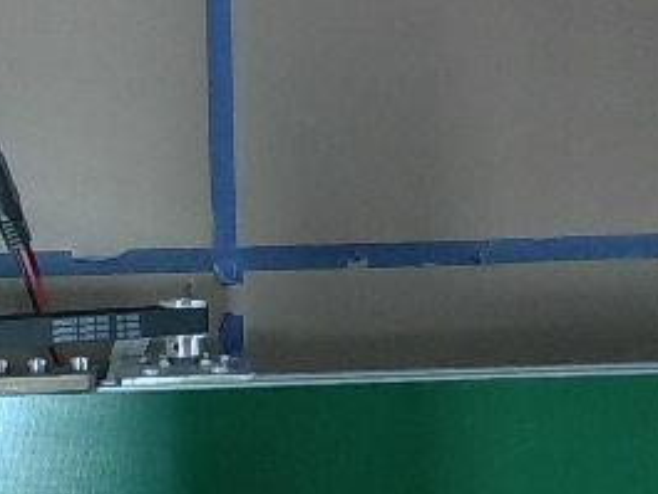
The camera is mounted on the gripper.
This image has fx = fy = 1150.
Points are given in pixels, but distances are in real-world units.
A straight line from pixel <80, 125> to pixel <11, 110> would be 2.8 centimetres long.
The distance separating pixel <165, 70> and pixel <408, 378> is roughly 15.7 centimetres.
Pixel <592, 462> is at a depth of 41.8 centimetres.
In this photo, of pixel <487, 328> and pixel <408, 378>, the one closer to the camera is pixel <408, 378>.
